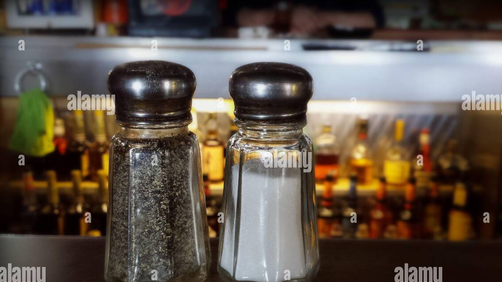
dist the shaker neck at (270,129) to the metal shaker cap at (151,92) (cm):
5.4
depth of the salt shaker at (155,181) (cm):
36.7
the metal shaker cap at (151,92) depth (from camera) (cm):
35.2
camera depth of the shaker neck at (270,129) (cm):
36.7
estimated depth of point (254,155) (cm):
37.5
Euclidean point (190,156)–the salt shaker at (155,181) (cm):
2.2
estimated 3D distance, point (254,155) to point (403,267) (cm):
9.6
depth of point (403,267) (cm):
40.9
